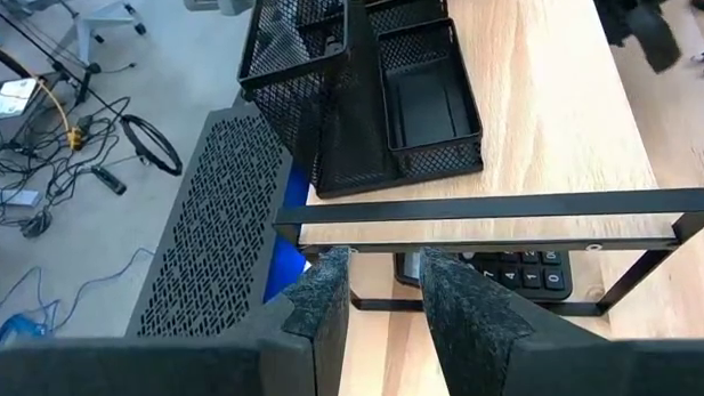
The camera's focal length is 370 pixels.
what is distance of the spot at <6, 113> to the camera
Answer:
202.7 cm
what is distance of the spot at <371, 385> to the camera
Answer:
31.1 cm
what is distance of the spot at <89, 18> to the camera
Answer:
243.1 cm
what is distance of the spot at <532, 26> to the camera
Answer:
26.6 cm
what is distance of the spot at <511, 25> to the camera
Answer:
27.3 cm
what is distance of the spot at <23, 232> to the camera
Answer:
169.1 cm
